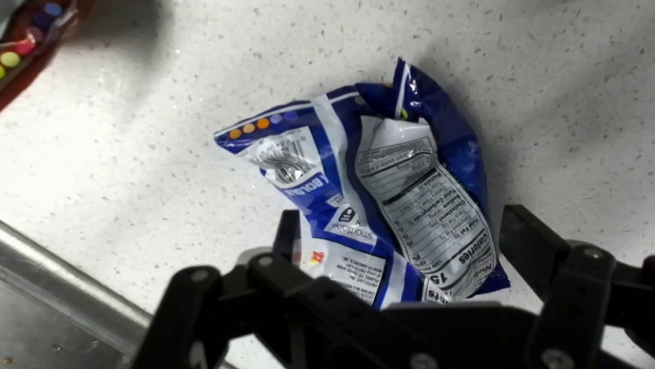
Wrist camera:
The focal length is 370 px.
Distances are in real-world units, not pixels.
The direct distance between the spot at [223, 115] and the spot at [409, 340] works out to 16.4 cm.
Ranking the spot at [409, 340] and the spot at [437, 239] by depth, the farther comes out as the spot at [437, 239].
The camera is separated from the spot at [223, 115] by 20.4 cm.
The depth of the spot at [72, 311] is 26.4 cm.
Between the spot at [148, 203] and the spot at [596, 345], the object deeper in the scene is the spot at [148, 203].
The distance between the camera and the spot at [3, 146] comes out to 21.3 cm.
